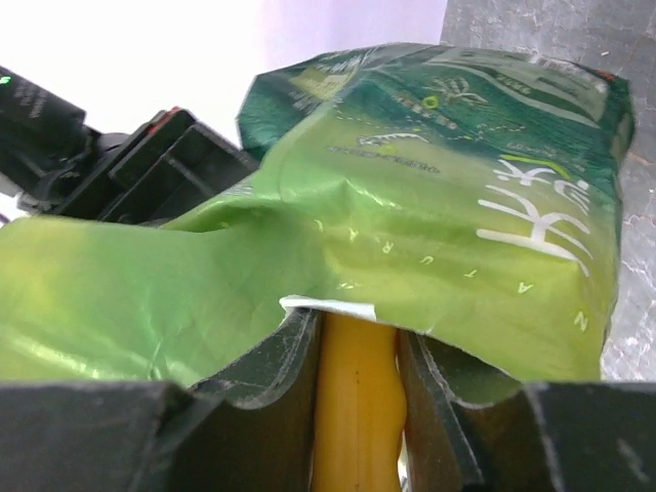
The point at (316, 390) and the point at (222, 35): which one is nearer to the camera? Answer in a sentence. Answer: Looking at the point at (316, 390) and the point at (222, 35), what sits nearer the lens is the point at (316, 390).
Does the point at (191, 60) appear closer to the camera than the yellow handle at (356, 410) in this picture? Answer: No.
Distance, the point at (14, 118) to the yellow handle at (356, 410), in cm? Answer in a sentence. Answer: The distance of the point at (14, 118) from the yellow handle at (356, 410) is about 27.0 cm.
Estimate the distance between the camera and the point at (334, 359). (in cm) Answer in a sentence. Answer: The depth of the point at (334, 359) is 10.5 cm.
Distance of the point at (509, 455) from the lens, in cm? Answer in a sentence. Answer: The depth of the point at (509, 455) is 4.0 cm.
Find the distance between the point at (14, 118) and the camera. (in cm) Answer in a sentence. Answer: From the viewpoint of this photo, the point at (14, 118) is 26.4 cm away.
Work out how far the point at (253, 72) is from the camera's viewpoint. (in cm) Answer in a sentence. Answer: The point at (253, 72) appears at a camera distance of 62.1 cm.
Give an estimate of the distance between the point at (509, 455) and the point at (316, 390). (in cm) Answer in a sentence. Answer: Taking depth into account, the point at (509, 455) and the point at (316, 390) are 6.9 cm apart.
